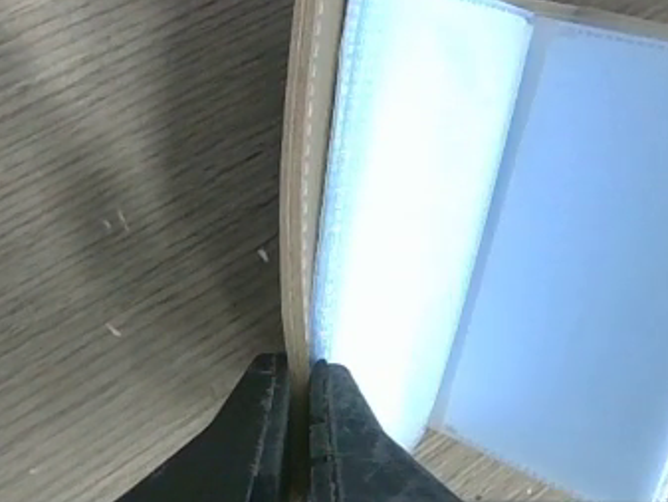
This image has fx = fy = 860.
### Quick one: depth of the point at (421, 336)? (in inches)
7.0 inches

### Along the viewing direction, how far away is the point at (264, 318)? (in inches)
7.4 inches

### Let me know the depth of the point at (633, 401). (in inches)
6.8 inches

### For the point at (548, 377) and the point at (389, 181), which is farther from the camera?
the point at (548, 377)

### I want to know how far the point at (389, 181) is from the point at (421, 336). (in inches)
1.6 inches

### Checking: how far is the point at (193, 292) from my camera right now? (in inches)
6.9 inches

